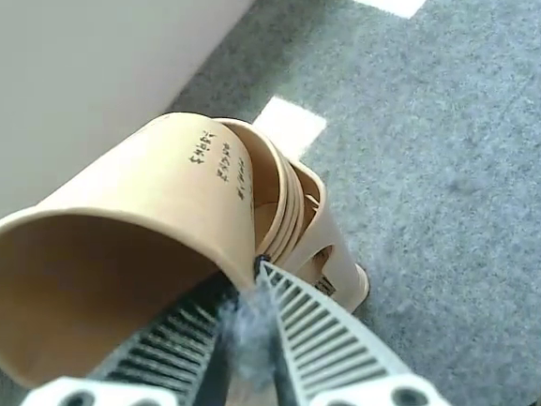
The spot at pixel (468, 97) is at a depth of 35.6cm.
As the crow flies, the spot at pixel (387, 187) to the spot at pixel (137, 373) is 29.3cm.
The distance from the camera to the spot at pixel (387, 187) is 34.7cm.
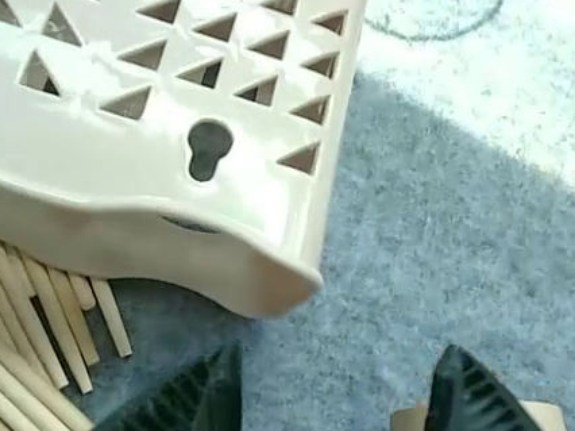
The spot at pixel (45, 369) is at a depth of 19.8cm.
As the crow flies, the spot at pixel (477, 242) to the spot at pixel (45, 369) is 16.9cm.
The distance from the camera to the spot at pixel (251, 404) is 21.2cm.
